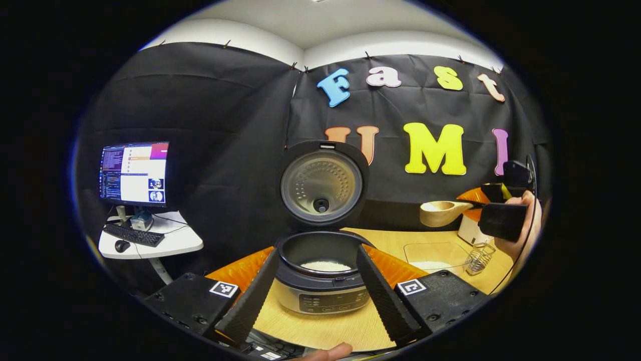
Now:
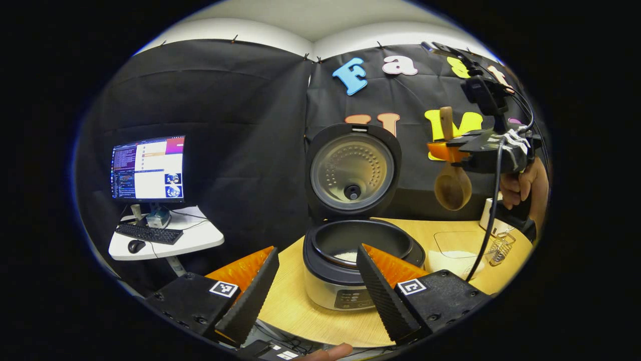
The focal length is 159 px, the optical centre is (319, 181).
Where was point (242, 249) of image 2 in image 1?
[220, 255]
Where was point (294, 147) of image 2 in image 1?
[274, 157]
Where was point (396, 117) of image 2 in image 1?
[375, 130]
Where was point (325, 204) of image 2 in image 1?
[295, 216]
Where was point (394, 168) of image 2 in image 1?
[362, 183]
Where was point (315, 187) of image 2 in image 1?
[285, 199]
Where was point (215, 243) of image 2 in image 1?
[194, 248]
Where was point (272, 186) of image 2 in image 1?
[251, 195]
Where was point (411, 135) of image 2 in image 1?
[389, 147]
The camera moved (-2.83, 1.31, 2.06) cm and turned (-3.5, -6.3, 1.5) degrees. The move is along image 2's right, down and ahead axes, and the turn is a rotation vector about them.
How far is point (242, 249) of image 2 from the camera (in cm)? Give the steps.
Same point in image 1: (220, 255)
Lens distortion: too large to triangulate
Estimated depth ≈ 80.4 cm
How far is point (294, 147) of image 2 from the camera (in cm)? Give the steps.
Same point in image 1: (274, 157)
Lens distortion: small
Without the rotation = (274, 157) rotated by (3.5, 6.3, -1.5) degrees = (291, 149)
Parallax in x = 291 - 294 = -3 px, too small to triangulate
Estimated depth ≈ 94.2 cm
